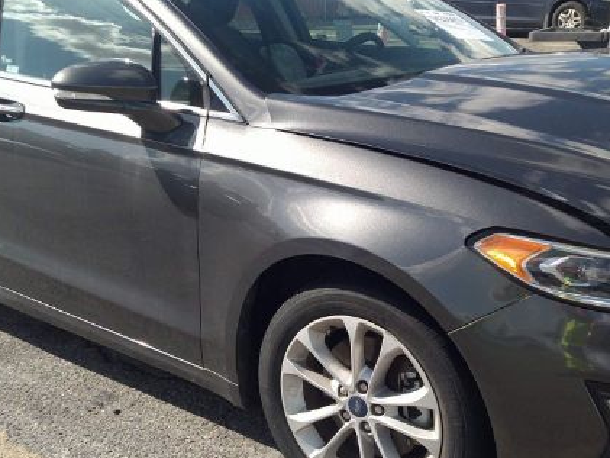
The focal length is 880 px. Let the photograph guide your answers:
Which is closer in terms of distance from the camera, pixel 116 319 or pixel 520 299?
pixel 520 299

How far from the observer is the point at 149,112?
2.74m

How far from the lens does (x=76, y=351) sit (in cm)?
378

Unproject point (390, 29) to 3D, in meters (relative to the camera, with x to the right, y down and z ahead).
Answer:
(0.33, -0.78, 3.39)

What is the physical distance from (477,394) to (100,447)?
1432 mm

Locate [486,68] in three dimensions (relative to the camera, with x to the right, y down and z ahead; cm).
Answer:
(65, -58, 313)

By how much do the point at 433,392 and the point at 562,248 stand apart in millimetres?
509

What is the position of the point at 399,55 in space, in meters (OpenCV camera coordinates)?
(0.35, -0.64, 3.24)

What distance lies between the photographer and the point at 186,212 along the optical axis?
8.91 ft

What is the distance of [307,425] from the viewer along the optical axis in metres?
2.59

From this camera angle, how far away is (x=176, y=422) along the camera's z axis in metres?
3.18

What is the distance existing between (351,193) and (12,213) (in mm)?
1567

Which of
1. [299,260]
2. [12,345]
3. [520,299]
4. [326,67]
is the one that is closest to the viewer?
[520,299]

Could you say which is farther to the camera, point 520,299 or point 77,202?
point 77,202

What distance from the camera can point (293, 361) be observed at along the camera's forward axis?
2568mm

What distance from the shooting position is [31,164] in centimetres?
318

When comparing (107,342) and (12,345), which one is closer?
(107,342)

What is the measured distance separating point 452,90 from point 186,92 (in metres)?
0.85

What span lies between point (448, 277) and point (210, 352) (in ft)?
3.08

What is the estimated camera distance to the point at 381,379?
239 centimetres

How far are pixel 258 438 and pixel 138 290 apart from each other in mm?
667

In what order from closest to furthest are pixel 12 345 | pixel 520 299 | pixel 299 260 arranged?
pixel 520 299 < pixel 299 260 < pixel 12 345

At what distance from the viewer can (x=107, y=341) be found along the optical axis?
124 inches
